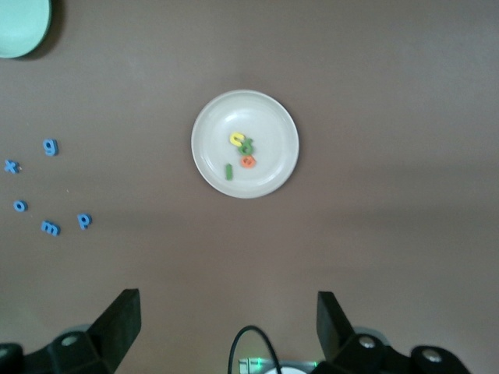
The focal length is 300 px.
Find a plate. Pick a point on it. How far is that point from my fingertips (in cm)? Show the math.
Where the fingertips would meet: pixel (231, 298), depth ≈ 16.4 cm
Plate: pixel (248, 113), depth ≈ 56.0 cm
Forward = object depth − fingertip depth = 56.0 − 16.4 = 39.6 cm
Right of the fingertips ≈ 0.5 cm
Down from the fingertips ≈ -19.9 cm
Straight-line distance = √(forward² + right² + down²) = √(39.6² + 0.5² + (-19.9)²) = 44.3 cm
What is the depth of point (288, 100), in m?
0.551
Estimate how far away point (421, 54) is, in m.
0.509
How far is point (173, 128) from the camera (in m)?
0.588
